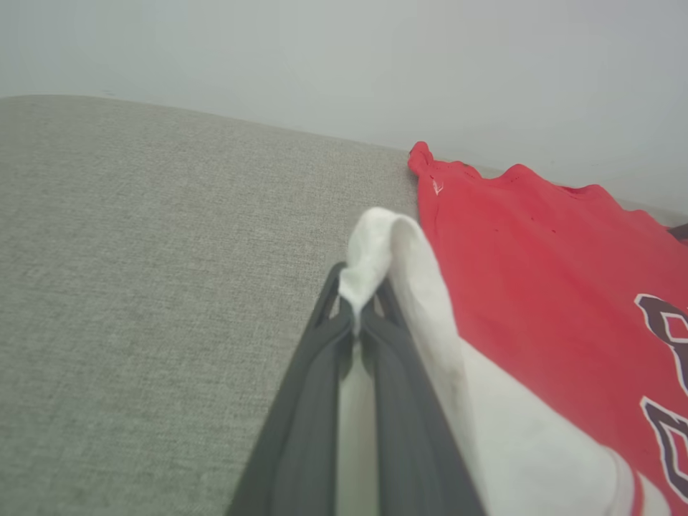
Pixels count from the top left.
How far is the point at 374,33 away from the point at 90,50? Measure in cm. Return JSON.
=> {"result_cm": 38}
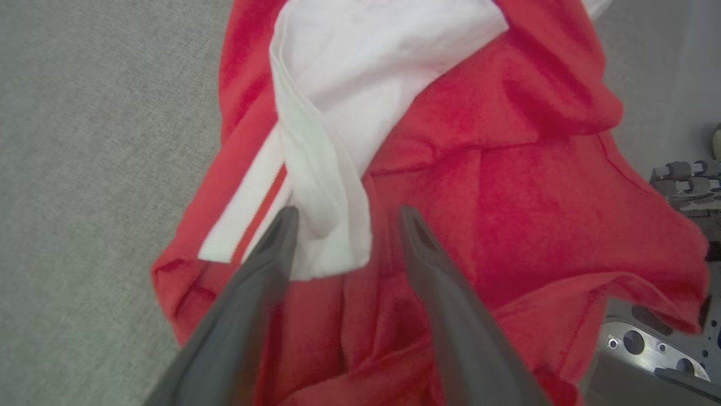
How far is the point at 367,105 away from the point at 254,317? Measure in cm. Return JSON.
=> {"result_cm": 8}
